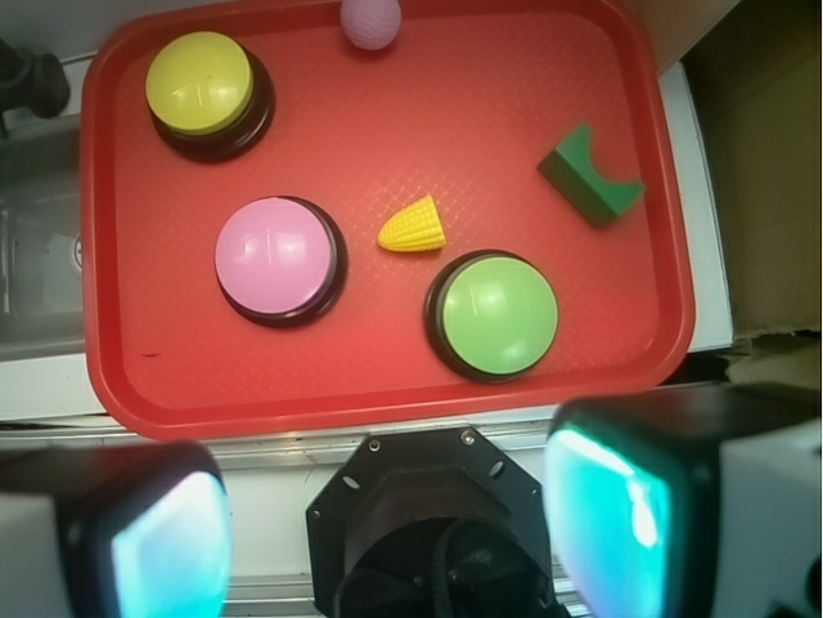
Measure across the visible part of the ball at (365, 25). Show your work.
True size ≈ 4.0 cm
Opposite edges: (342, 25), (400, 25)
Size in the image = 400 - 342 = 58 px
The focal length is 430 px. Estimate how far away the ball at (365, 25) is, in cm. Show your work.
Distance = focal length × true size / size in the image = 430 × 4.0 / 58 = 29.7 cm
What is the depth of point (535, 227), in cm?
30.0
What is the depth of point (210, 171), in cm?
29.4
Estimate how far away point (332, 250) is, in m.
0.269
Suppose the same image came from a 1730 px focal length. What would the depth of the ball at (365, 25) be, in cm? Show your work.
Distance = focal length × true size / size in the image = 1730 × 4.0 / 58 = 119.3 cm
